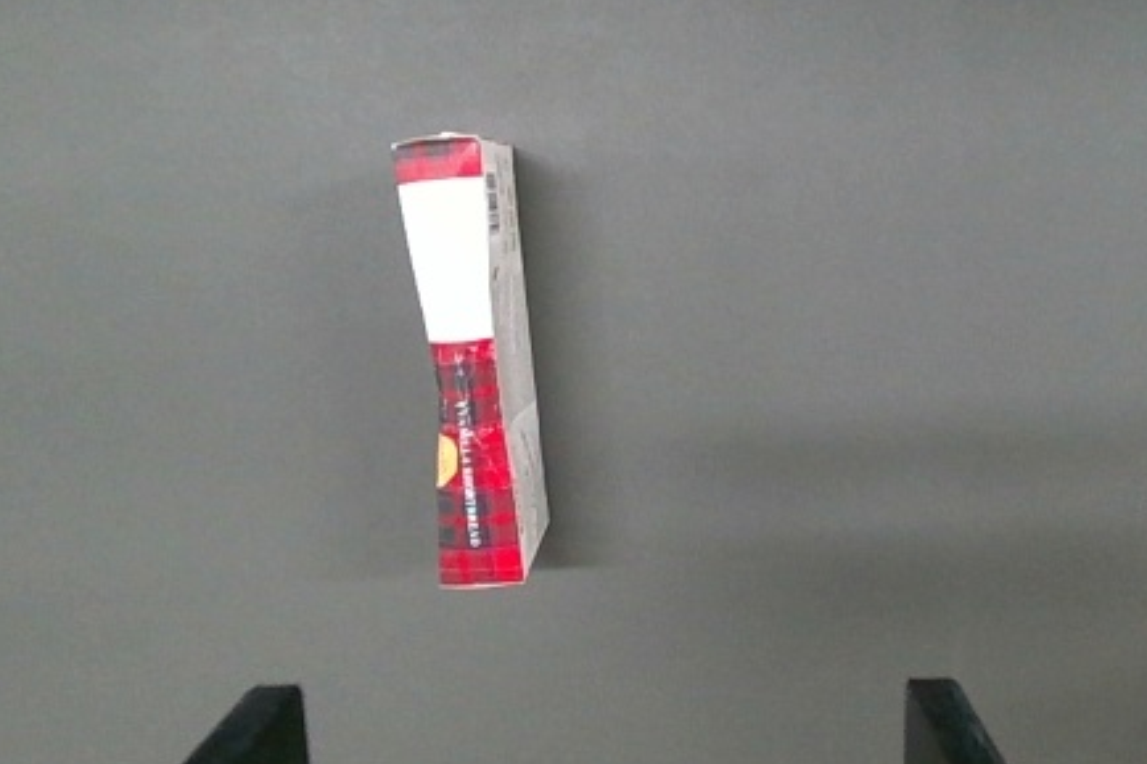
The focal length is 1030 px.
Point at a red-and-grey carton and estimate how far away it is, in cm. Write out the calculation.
Pixel: (474, 363)
Opposite edges: (450, 132), (496, 585)
Span in the image = √((496 − 450)² + (585 − 132)²) = 455 px
True span ≈ 21.9 cm
Distance from the camera = focal length × true span ÷ span in the image = 1030 × 21.9 ÷ 455 = 49.6 cm
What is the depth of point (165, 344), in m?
0.53
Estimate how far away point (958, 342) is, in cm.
53.1
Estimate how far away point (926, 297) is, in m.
0.53
